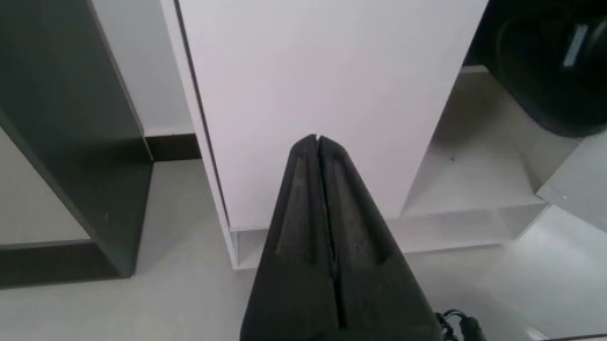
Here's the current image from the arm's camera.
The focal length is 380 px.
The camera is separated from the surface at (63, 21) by 0.433 m.
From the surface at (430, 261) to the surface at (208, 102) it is 0.477 m.
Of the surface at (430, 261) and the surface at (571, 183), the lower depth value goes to the surface at (571, 183).
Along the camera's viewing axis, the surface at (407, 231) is 0.646 m out.
